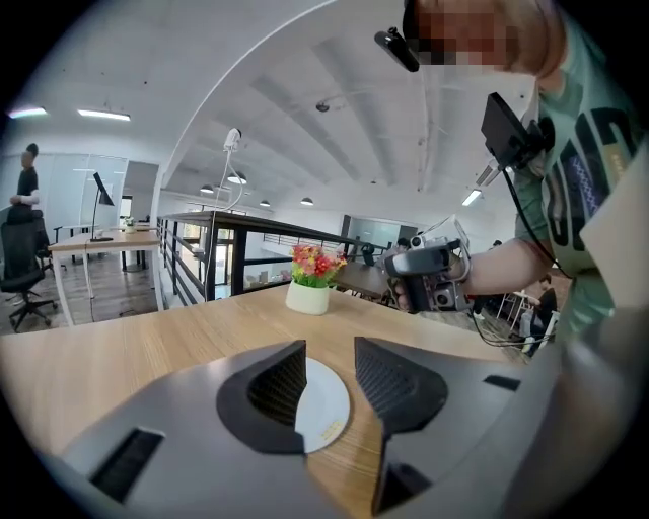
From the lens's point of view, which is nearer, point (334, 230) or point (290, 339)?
point (290, 339)

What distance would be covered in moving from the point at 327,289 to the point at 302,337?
0.499ft

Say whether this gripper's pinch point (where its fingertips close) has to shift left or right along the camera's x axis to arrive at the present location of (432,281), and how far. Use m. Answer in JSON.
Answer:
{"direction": "right", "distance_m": 0.146}

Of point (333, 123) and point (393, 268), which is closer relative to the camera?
point (393, 268)

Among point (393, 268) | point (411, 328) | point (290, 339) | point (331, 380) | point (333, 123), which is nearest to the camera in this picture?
point (393, 268)

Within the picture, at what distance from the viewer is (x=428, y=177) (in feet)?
12.222

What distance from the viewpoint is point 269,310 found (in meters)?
0.392

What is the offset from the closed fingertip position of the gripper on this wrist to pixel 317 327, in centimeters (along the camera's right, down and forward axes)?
(-3.0, 10.4, 24.8)

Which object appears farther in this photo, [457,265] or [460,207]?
[460,207]

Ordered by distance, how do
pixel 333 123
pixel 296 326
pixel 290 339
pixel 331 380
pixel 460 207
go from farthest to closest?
1. pixel 460 207
2. pixel 333 123
3. pixel 296 326
4. pixel 290 339
5. pixel 331 380

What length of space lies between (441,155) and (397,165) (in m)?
1.435

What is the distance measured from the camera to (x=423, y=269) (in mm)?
159

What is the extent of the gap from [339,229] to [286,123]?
4.246 m

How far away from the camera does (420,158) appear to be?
2984 mm

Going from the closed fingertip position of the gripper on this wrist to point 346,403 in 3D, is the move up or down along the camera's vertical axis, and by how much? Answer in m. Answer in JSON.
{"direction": "down", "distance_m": 0.141}

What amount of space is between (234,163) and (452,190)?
7571 millimetres

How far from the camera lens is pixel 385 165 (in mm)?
4004

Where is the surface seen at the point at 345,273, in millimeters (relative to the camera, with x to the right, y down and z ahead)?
(143, 74, 1183)

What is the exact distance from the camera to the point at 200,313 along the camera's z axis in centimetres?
29.7

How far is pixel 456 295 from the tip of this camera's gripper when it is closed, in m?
0.185

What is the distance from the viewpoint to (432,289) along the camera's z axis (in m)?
0.197

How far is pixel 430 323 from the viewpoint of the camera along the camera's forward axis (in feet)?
1.468

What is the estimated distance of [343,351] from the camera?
0.952ft

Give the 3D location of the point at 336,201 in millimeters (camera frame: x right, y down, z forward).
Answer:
(385, -2608, 6106)

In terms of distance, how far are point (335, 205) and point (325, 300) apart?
6277 millimetres

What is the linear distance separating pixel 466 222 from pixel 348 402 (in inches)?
250.50

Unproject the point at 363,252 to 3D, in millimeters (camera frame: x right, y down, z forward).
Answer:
(496, -146, 2040)
